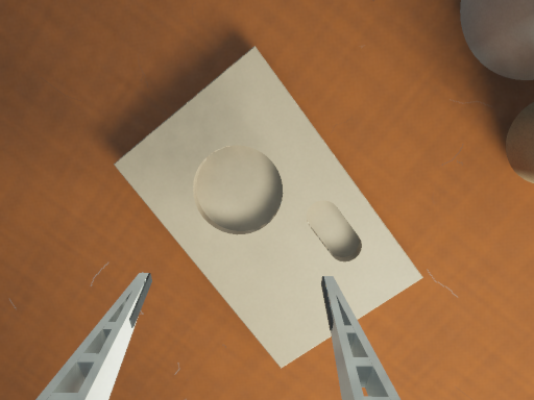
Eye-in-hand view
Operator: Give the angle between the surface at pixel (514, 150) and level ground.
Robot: Approx. 86 degrees.
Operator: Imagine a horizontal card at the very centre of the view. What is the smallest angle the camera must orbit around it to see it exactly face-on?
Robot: Approx. 11 degrees.
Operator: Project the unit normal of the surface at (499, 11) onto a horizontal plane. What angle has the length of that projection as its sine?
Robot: Approx. 89 degrees.
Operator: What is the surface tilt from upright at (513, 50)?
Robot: Approx. 1 degree.
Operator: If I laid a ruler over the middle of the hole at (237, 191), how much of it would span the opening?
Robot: Approx. 4.0 cm.
